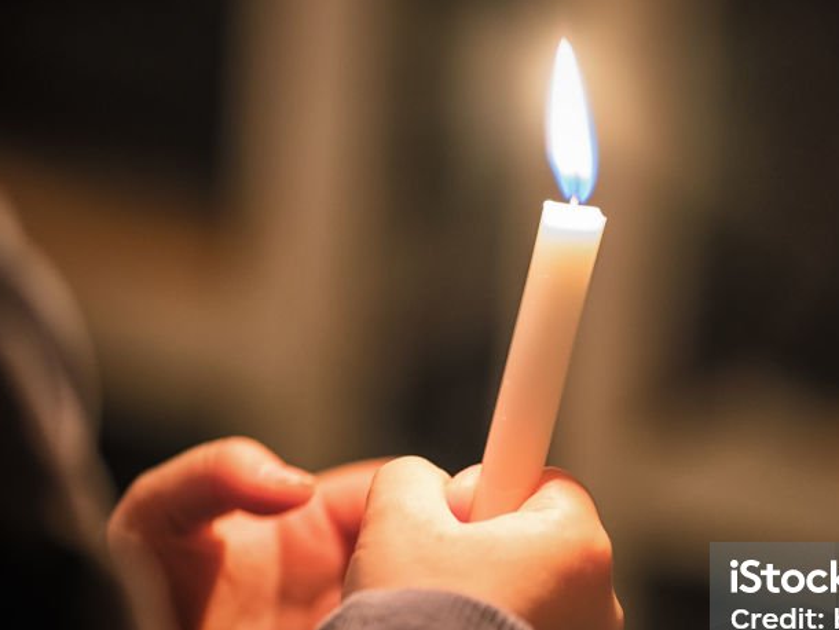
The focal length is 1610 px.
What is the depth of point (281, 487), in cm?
59.5
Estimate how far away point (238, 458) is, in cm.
60.6
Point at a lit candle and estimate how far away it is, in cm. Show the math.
Position in the image: (548, 306)
Edges: (505, 512), (564, 39)
Size in the image = √((564 - 505)² + (512 - 39)²) = 477 px
Physical size ≈ 15.5 cm
Distance from the camera = focal length · physical size / size in the image = 1610 · 15.5 / 477 = 52.3 cm
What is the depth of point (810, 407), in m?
0.716
